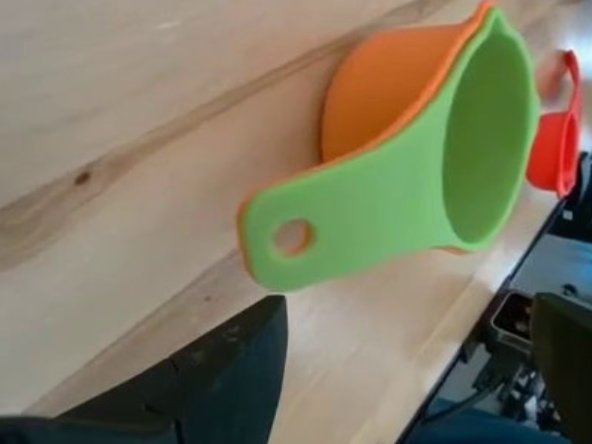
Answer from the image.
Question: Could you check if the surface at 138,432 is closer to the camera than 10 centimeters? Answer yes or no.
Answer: Yes.

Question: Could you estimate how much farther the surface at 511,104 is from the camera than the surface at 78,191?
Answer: 6.5 centimeters.

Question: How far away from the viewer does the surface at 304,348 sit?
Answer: 20.3 centimeters.

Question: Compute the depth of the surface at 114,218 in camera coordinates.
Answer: 13.4 centimeters.

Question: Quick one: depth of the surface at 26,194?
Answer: 11.8 centimeters.

